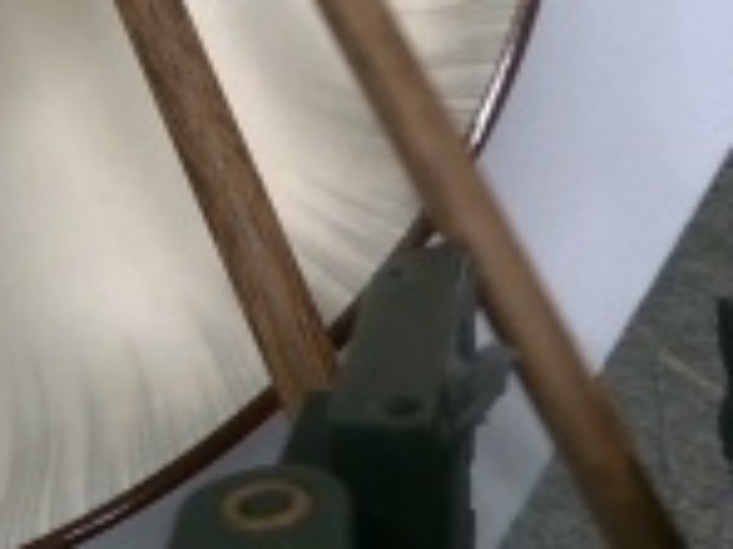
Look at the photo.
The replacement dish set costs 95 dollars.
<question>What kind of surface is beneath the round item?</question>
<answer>A plain white surface</answer>
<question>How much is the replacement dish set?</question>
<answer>The replacement dish set costs 95 dollars.</answer>
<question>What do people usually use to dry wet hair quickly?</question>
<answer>A hair dryer</answer>
<question>Is the chopsticks at <423, 145> less than 0.047 metres away from where the picture was taken? Reply YES or NO.</question>
<answer>NO</answer>
<question>Distance, the spot at pixel <269, 170> to the chopsticks at <423, 145>? Give it in m. Digits only.</question>
<answer>0.043</answer>
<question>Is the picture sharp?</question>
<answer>No, it is blurry and low in detail.</answer>
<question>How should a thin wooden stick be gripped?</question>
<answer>Close the gripper gently around its middle and avoid bending it.</answer>
